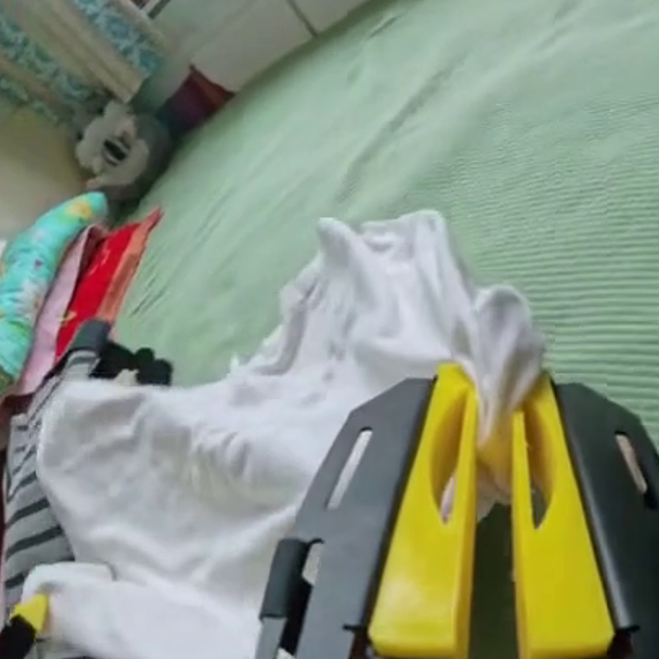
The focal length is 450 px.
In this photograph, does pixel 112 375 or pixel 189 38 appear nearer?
pixel 112 375

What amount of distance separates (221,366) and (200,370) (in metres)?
0.05

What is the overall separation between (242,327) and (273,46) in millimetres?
1188

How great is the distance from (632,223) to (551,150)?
124mm

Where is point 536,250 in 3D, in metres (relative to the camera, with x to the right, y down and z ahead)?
(0.143, -0.059, 0.299)

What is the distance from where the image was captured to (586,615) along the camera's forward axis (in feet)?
0.16

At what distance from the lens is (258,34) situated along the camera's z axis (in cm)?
132.1

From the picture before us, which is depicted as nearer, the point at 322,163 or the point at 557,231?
the point at 557,231

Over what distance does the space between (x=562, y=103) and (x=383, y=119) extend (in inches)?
10.96

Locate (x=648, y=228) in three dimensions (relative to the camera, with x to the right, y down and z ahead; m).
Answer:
(0.199, -0.073, 0.240)

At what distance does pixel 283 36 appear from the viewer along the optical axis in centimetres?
131.8

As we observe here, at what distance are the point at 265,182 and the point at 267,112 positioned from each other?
1.294 ft

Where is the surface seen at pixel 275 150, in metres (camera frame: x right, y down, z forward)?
(-0.114, -0.323, 0.834)

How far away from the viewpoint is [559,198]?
0.31 metres

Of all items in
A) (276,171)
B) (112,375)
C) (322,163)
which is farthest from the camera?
(276,171)

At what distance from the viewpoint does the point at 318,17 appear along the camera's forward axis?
4.114ft

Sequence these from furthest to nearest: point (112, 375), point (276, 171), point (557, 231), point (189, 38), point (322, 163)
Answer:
point (189, 38)
point (276, 171)
point (322, 163)
point (112, 375)
point (557, 231)

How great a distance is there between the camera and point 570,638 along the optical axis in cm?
4.8

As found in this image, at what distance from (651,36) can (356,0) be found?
110.7cm

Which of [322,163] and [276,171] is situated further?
[276,171]

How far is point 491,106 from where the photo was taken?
442mm

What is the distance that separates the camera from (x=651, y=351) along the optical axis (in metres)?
0.20

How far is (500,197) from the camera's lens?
0.35 m
